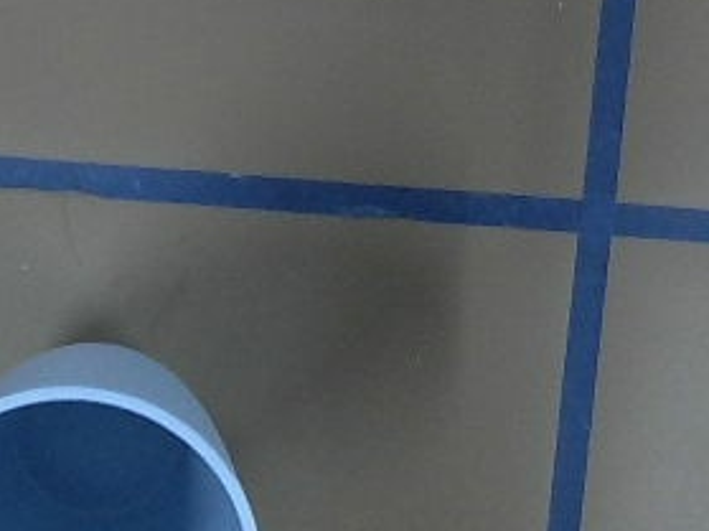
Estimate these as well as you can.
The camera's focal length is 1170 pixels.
the surface at column 118, row 425 depth value:
33.4 cm.
the surface at column 692, row 499 depth value:
36.6 cm.
the surface at column 656, row 151 distance to camera:
35.0 cm.
est. distance the surface at column 118, row 425 to the surface at column 349, row 242:
8.5 cm.
